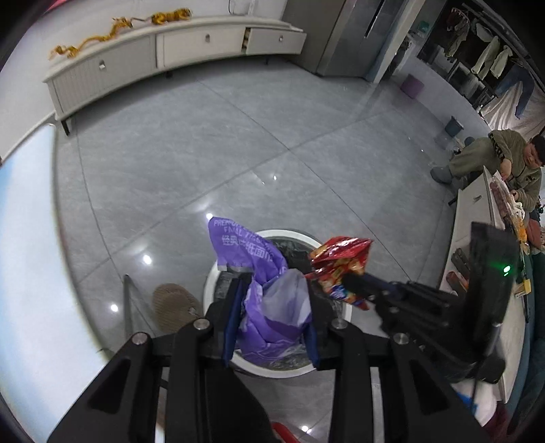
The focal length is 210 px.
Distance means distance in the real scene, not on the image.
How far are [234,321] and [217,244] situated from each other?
0.052m

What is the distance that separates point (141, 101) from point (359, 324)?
1.433 m

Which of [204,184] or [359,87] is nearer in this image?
[204,184]

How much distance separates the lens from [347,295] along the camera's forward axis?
0.186 m

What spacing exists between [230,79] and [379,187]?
108.8 centimetres

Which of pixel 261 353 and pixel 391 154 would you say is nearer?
pixel 261 353

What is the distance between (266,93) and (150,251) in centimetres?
106.0

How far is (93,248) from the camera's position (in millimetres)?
490

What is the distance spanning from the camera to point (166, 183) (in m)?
0.646

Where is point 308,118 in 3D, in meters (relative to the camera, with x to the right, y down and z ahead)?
(0.209, -0.606, 1.008)

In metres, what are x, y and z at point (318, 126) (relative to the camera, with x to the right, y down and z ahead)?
(0.258, -0.542, 0.988)

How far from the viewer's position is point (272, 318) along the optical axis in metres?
0.085

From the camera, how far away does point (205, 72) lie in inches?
41.47

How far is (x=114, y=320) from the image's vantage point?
0.425 meters

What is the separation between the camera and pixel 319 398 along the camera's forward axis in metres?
0.453

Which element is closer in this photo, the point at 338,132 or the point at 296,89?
the point at 338,132

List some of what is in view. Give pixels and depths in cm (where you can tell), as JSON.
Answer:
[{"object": "crumpled purple plastic wrapper", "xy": [252, 252], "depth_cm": 12.0}, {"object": "long white TV cabinet", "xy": [170, 51]}, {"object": "brown slipper", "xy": [174, 307], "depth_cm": 43.7}, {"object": "red snack bag", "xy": [341, 256], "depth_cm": 17.9}, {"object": "glossy table", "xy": [24, 239]}, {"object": "white-rimmed round bin", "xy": [212, 283], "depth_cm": 29.5}]

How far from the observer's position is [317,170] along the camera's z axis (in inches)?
32.49
